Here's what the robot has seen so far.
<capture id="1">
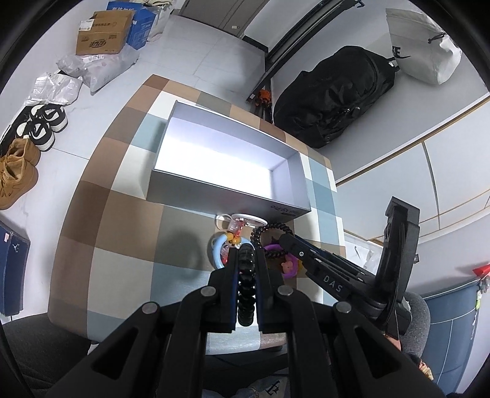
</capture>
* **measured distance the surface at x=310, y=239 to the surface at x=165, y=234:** 8.8 in
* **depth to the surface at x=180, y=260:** 7.1 in
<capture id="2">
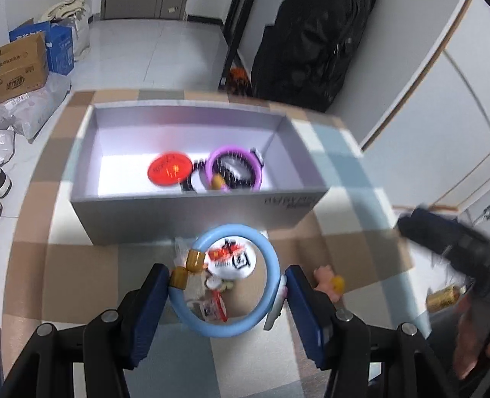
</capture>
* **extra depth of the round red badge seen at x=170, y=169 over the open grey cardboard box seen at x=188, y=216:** 2.0 in
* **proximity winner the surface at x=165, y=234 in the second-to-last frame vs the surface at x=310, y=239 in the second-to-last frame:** The surface at x=165, y=234 in the second-to-last frame
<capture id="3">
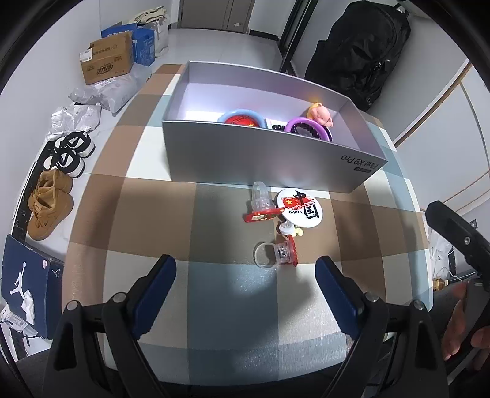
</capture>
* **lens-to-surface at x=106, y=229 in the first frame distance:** 5.8 in
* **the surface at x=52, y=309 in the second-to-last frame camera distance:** 4.4 in
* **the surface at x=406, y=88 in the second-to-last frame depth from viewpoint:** 13.5 in
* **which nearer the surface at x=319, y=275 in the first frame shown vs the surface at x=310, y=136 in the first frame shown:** The surface at x=319, y=275 in the first frame shown
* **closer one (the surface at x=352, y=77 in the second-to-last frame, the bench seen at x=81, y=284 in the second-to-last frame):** The bench seen at x=81, y=284 in the second-to-last frame
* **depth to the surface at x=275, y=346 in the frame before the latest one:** 6.0 in
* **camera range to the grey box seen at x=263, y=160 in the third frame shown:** 5.0 in
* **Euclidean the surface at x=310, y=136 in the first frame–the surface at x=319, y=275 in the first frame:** 19.6 in
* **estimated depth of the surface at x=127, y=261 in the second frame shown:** 6.2 in
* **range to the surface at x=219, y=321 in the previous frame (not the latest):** 6.0 in
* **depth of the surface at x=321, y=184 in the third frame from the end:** 14.7 in
